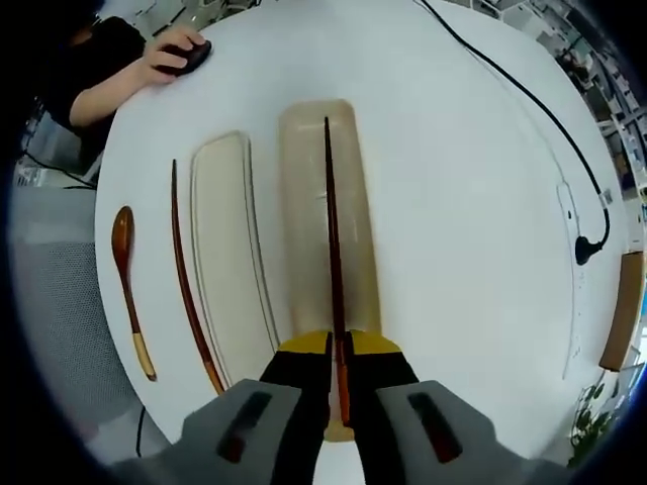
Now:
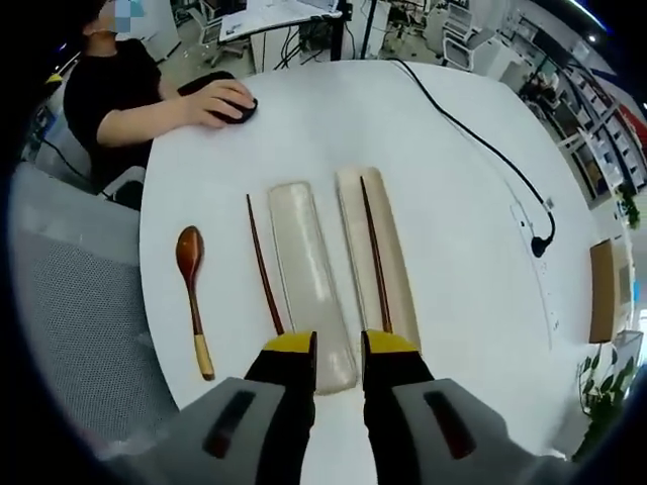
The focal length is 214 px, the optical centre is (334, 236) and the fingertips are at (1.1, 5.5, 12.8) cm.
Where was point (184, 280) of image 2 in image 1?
[119, 272]
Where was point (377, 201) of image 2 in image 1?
[343, 150]
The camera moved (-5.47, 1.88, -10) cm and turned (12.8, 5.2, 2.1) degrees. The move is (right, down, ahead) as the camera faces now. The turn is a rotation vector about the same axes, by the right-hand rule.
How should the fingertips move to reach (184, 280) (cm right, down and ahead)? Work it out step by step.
Match in image 1: (119, 272)
Lens distortion: too large to triangulate
Depth by eye ~ 19.9 cm
Right of the camera ~ -17.3 cm
Down from the camera ~ 5.1 cm
Offset = (right, down, depth) - fingertips = (-17.3, 5.1, 19.9) - (1.1, 5.5, 12.8) = (-18.4, -0.4, 7.1) cm
Between the fingers? no
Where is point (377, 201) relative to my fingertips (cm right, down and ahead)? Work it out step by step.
Match in image 1: (343, 150)
Lens distortion: small
Corrected for the turn = (343, 150) rotated by (-12.8, -5.2, -2.1) degrees = (321, 202)
Disparity in x = 321 - 377 = -56 px
Pixels from centre = 321 - 334 = -13 px
Depth = (focal length * move right - pixels from centre * move ahead) / disparity = (214 * (-5.47) - (-13) * (-10)) / (-56) = (-1170.58 - 130) / (-56) = -1300.58 / (-56) = 23.2 cm
Right of the camera ~ 4.8 cm
Down from the camera ~ -3.9 cm
Offset = (right, down, depth) - fingertips = (4.8, -3.9, 23.2) - (1.1, 5.5, 12.8) = (3.7, -9.4, 10.4) cm
Between the fingers? no
